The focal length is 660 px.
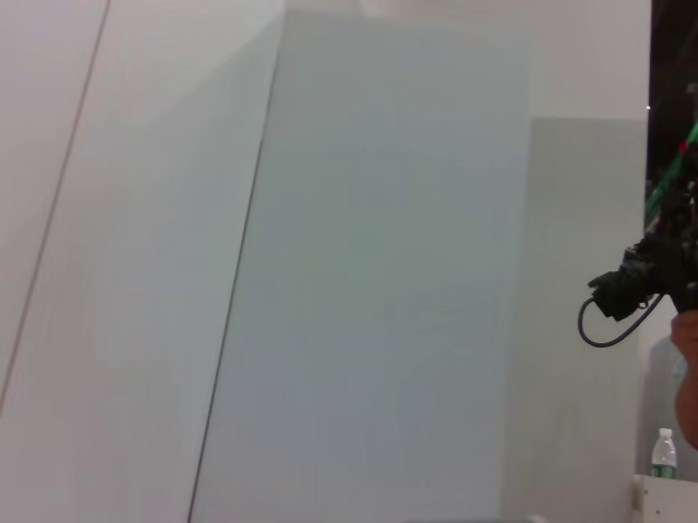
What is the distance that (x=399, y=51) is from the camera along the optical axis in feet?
3.312

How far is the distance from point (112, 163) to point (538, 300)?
1.547 meters

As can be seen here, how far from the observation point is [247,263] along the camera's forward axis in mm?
927

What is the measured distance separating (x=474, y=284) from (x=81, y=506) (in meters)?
0.546

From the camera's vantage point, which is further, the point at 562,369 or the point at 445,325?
the point at 562,369

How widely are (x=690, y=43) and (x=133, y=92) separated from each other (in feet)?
17.662

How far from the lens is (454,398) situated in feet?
2.840

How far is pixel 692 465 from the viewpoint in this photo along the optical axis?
2153mm

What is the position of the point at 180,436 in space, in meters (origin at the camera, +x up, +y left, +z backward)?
(-0.208, 0.195, -0.808)

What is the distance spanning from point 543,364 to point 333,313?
3.840 feet

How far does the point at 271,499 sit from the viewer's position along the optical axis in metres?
0.850

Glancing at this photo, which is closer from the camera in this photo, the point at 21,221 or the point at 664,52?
the point at 21,221

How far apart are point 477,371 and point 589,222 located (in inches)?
50.22

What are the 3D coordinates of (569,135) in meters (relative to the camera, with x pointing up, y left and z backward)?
(0.400, -0.703, -2.066)

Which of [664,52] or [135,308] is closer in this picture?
[135,308]

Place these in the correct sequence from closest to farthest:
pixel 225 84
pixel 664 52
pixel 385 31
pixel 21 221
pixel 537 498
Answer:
pixel 21 221, pixel 225 84, pixel 385 31, pixel 537 498, pixel 664 52

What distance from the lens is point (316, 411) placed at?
87.3 cm

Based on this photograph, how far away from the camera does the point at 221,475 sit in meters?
0.862

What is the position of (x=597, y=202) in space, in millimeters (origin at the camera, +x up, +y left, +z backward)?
(188, -764, -2003)

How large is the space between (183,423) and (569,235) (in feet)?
4.875

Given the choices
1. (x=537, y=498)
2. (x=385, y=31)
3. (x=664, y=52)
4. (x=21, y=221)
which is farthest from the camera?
(x=664, y=52)

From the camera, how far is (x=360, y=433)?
2.826ft

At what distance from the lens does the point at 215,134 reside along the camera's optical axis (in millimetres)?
829
